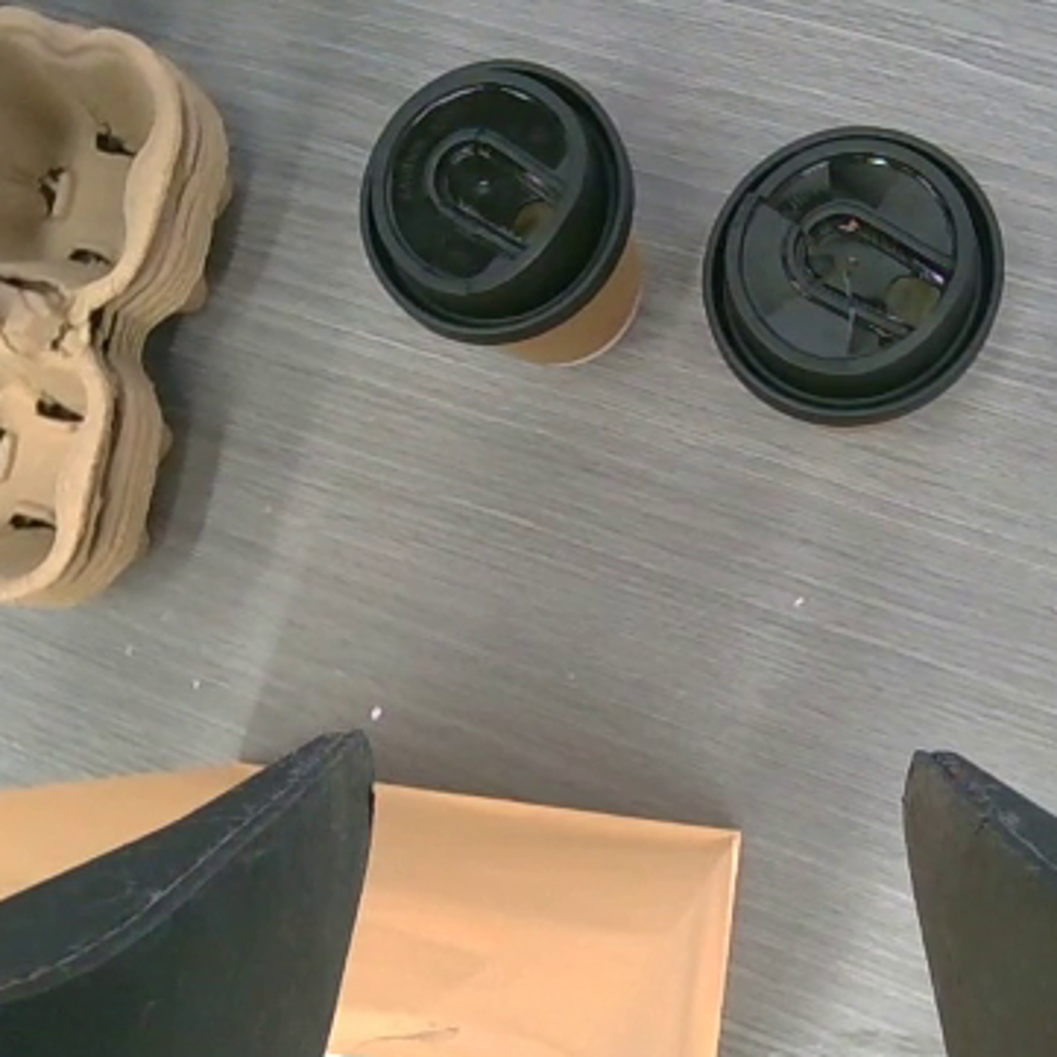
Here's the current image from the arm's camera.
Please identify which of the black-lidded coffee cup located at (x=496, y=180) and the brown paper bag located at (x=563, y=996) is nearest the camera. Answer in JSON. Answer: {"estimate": "brown paper bag"}
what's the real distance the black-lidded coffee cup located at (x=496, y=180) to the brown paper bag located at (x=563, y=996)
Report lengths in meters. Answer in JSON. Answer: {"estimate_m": 0.254}
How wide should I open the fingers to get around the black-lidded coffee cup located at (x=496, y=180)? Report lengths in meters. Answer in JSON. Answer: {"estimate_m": 0.088}
